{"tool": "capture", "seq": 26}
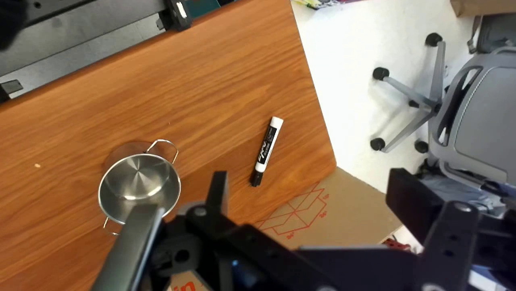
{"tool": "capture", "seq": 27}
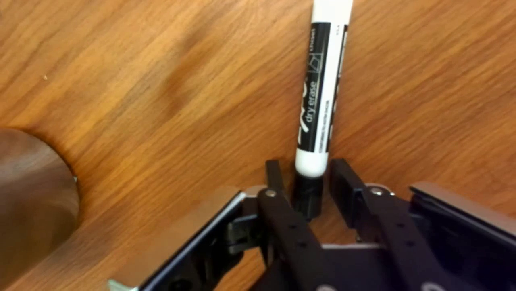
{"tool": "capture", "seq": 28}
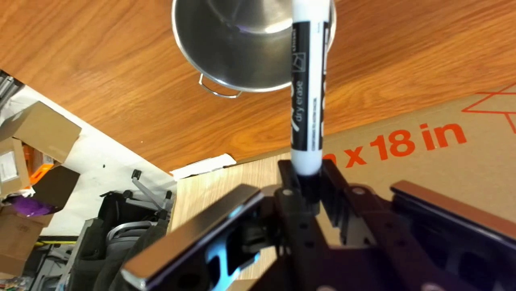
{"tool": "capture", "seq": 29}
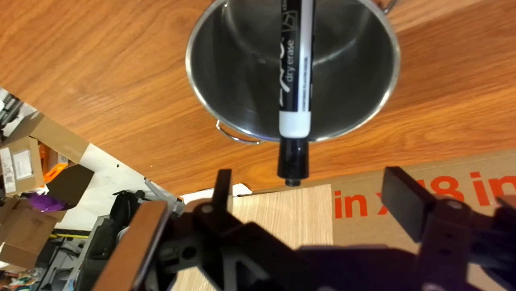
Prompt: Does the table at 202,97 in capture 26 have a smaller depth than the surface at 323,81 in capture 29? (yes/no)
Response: no

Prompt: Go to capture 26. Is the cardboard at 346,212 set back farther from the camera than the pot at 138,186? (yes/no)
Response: yes

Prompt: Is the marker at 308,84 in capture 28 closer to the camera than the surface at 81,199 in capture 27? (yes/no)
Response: yes

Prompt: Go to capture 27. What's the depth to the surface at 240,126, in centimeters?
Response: 17.6 cm

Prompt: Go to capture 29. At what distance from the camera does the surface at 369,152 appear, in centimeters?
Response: 27.9 cm

